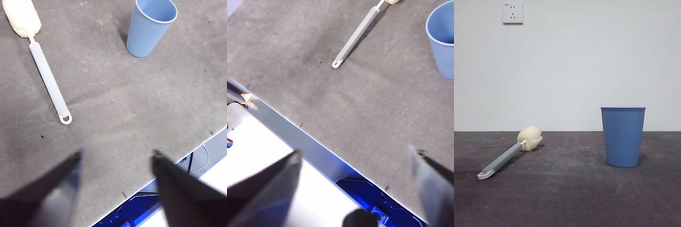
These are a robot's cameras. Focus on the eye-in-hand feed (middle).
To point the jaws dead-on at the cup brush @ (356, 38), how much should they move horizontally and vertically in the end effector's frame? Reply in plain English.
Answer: To aim the arm at the cup brush @ (356, 38), jog it 0.0 in to the left and 2.1 in up.
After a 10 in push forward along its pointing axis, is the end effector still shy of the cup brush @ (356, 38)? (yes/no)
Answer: Yes
